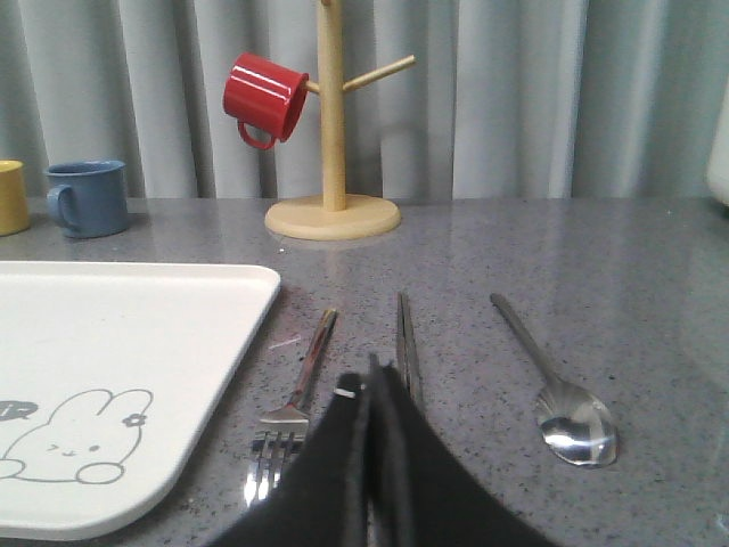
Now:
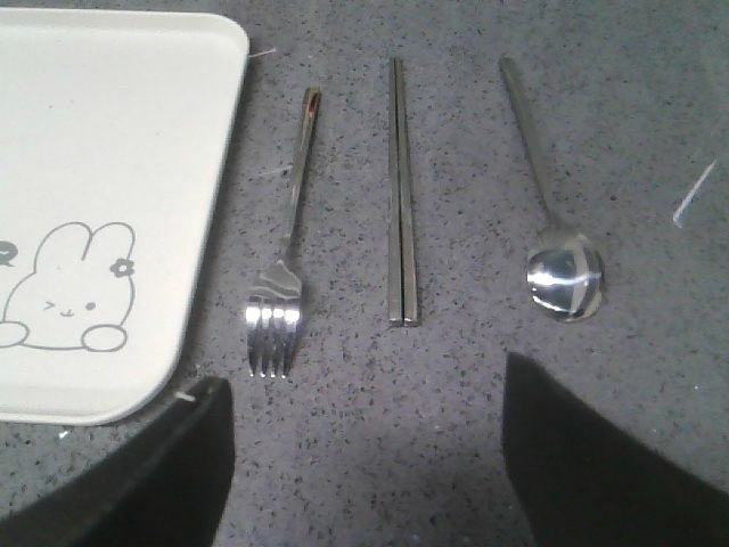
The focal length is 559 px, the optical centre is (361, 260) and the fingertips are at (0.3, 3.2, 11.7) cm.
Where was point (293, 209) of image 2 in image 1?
[306, 373]
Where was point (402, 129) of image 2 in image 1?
[409, 332]
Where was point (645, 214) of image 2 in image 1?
[646, 388]
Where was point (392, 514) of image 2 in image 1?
out of view
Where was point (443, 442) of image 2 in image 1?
out of view
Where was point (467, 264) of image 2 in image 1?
[477, 422]
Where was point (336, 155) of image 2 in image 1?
[349, 348]
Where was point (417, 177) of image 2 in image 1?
[423, 362]
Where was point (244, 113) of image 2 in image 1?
[270, 324]
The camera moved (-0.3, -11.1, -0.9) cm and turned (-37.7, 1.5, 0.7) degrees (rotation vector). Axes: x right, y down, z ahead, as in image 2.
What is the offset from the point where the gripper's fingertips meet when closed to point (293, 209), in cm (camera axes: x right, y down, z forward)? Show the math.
In image 1: (306, 373)
Lens distortion: small
Corrected for the turn = (306, 373) rotated by (37.7, -1.5, -0.7) degrees = (284, -15)
Disparity in y = -15 - 209 = -224 px
Pixels from centre = -15 - 260 = -275 px
Depth = (focal length * move down - pixels from centre * move ahead) / disparity = (559 * (-11.1) - (-275) * (-0.9)) / (-224) = (-6204.9 - 247.5) / (-224) = -6452.4 / (-224) = 28.8 cm
Right of the camera = (x - centre x) * depth / focal length = (293 - 361) * 28.8 / 559 = -3.5 cm
Down from the camera = (y - centre y) * depth / focal length = (209 - 260) * 28.8 / 559 = -2.6 cm
From the fingertips = (right, down, depth) - fingertips = (-3.5, -2.6, 28.8) - (0.3, 3.2, 11.7) = (-3.8, -5.8, 17.1) cm
Is that point where the fingertips would close? no
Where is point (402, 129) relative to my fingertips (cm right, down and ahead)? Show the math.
In image 1: (409, 332)
Lens distortion: small
Corrected for the turn = (409, 332) rotated by (37.7, -1.5, -0.7) degrees = (398, -68)
Disparity in y = -68 - 129 = -197 px
Pixels from centre = -68 - 260 = -328 px
Depth = (focal length * move down - pixels from centre * move ahead) / disparity = (559 * (-11.1) - (-328) * (-0.9)) / (-197) = (-6204.9 - 295.2) / (-197) = -6500.1 / (-197) = 33.0 cm
Right of the camera = (x - centre x) * depth / focal length = (402 - 361) * 33.0 / 559 = 2.4 cm
Down from the camera = (y - centre y) * depth / focal length = (129 - 260) * 33.0 / 559 = -7.7 cm
From the fingertips = (right, down, depth) - fingertips = (2.4, -7.7, 33.0) - (0.3, 3.2, 11.7) = (2.1, -10.9, 21.3) cm
Is that point where the fingertips would close? no
